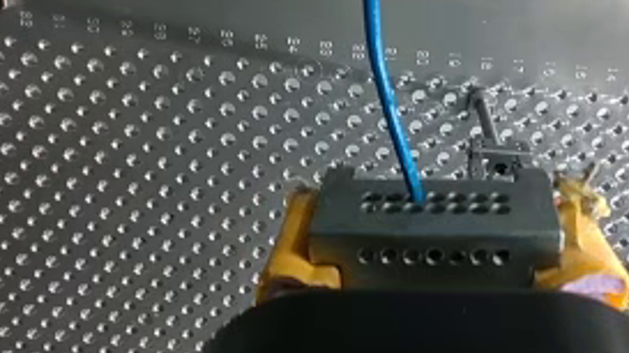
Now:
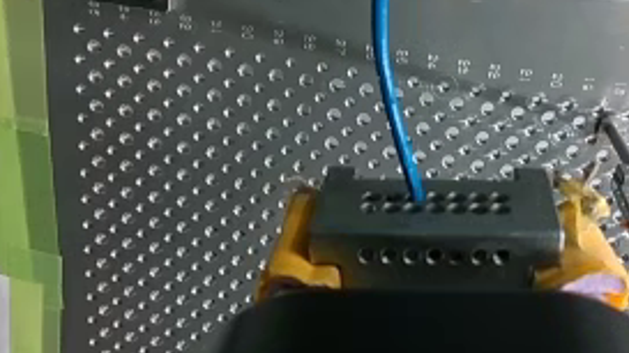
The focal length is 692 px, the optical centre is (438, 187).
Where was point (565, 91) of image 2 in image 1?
[433, 68]
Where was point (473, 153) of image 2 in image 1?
[346, 137]
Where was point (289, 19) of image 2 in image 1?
[137, 9]
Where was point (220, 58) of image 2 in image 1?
[67, 55]
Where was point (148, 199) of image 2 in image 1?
[8, 209]
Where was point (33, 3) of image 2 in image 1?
out of view
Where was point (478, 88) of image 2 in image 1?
[344, 70]
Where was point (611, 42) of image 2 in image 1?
[473, 15]
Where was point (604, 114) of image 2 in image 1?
[473, 89]
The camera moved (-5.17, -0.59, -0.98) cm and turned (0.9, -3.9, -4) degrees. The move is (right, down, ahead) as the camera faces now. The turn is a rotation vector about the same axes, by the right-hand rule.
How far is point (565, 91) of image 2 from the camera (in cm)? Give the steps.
In image 1: (433, 68)
Lens distortion: small
With the camera's turn undone = (433, 68) rotated by (-0.9, 3.9, 4) degrees = (488, 80)
Parallax in x = 488 − 565 = -77 px
Pixels from centre = 488 − 438 = 50 px
Depth = (focal length × move right − pixels from centre × move ahead) ÷ parallax = (692 × (-5.17) − 50 × (-0.98)) ÷ (-77) = (-3577.64 − (-49)) ÷ (-77) = -3528.64 ÷ (-77) = 45.8 cm
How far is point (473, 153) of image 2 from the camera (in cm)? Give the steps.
In image 1: (346, 137)
Lens distortion: small
With the camera's turn undone = (346, 137) rotated by (-0.9, 3.9, 4) degrees = (397, 144)
Parallax in x = 397 − 473 = -76 px
Pixels from centre = 397 − 438 = -41 px
Depth = (focal length × move right − pixels from centre × move ahead) ÷ parallax = (692 × (-5.17) − (-41) × (-0.98)) ÷ (-76) = (-3577.64 − 40.18) ÷ (-76) = -3617.82 ÷ (-76) = 47.6 cm
